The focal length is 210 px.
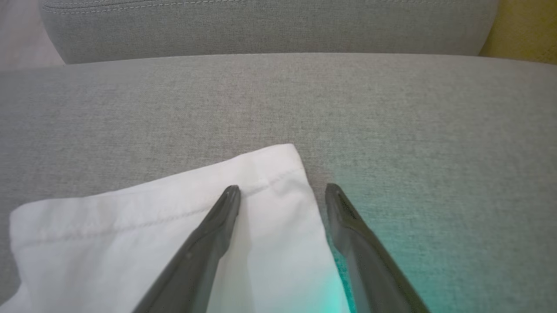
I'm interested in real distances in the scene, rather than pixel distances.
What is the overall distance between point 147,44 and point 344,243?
0.987 ft

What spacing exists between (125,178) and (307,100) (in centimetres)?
11.0

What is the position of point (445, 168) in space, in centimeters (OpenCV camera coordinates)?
(8.3, -0.3, 10.5)

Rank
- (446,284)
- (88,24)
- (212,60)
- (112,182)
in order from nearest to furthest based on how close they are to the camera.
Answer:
(446,284)
(112,182)
(212,60)
(88,24)

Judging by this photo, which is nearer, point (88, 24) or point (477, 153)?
point (477, 153)

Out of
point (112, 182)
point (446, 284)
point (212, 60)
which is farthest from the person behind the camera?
point (212, 60)

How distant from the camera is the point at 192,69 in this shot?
0.147m

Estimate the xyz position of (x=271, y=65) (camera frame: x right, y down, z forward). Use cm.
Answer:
(-0.5, -7.3, 14.4)

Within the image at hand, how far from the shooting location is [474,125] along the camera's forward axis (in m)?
0.113

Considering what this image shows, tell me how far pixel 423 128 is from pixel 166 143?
0.463 feet

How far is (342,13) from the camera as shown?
214 millimetres

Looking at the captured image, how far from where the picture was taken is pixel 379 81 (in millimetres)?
130

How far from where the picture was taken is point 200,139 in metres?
0.120

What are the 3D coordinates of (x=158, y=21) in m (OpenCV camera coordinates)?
(-0.131, -0.167, 0.228)

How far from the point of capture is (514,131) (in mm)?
111

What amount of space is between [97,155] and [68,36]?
252 mm

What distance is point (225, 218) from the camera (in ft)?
0.285

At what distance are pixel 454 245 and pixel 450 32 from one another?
0.254m

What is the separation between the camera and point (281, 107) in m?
0.126

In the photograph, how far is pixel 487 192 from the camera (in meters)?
0.100

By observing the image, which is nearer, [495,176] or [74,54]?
[495,176]

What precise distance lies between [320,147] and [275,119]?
0.101 feet
